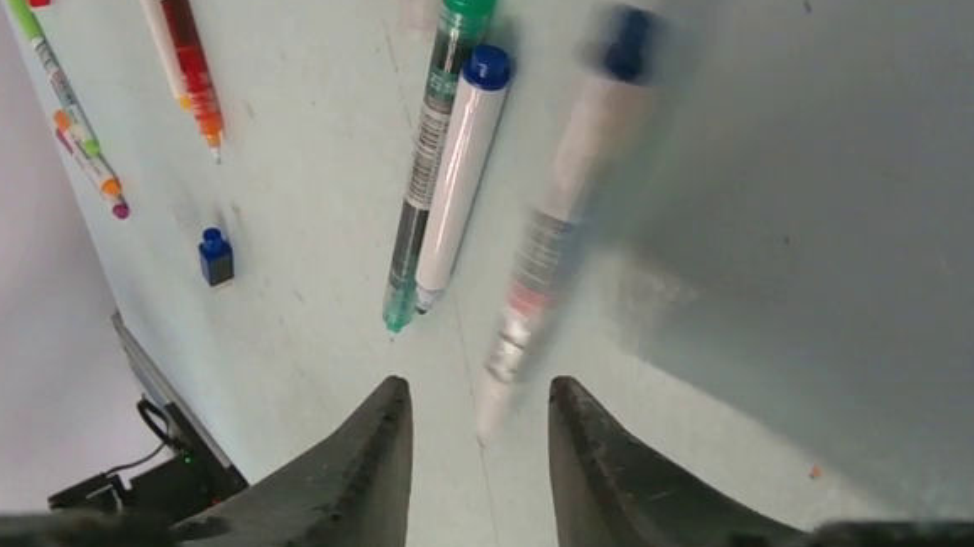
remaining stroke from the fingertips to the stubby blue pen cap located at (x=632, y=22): 29 mm
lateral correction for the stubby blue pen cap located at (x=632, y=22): Right: 25 mm
